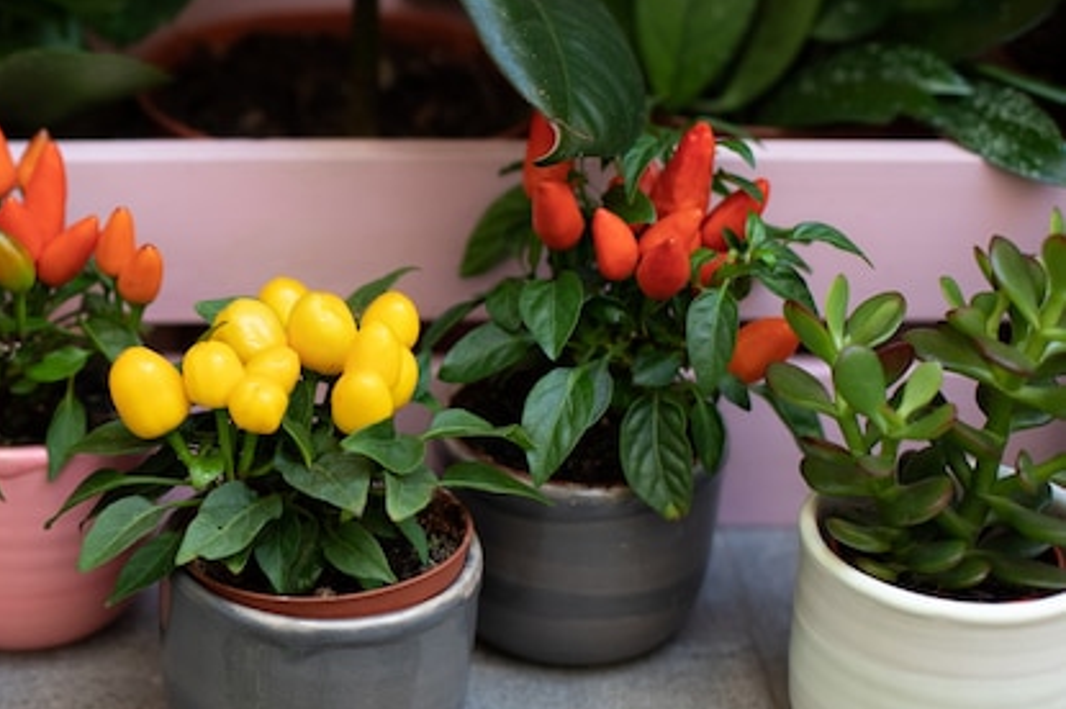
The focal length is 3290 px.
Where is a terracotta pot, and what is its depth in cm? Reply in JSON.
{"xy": [324, 91], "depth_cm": 114.4}
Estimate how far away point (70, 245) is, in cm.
94.7
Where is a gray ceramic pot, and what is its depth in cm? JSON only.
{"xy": [317, 689], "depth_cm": 90.5}
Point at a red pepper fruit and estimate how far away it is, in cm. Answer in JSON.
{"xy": [687, 173], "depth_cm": 94.1}
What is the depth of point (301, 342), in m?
0.909
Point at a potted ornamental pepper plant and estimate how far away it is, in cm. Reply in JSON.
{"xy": [612, 378], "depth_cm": 96.0}
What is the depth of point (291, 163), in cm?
101.4
